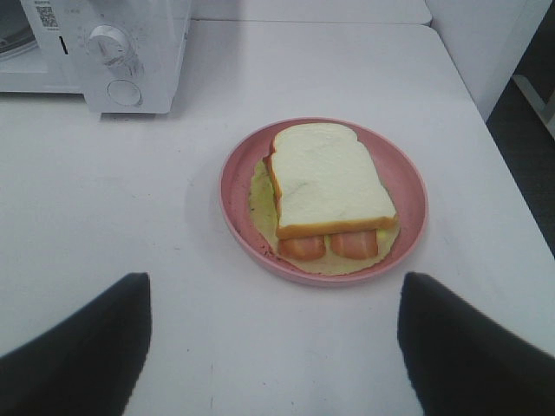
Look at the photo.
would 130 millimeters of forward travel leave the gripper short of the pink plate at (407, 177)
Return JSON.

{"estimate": true}

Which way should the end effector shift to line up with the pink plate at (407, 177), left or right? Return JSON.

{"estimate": "right"}

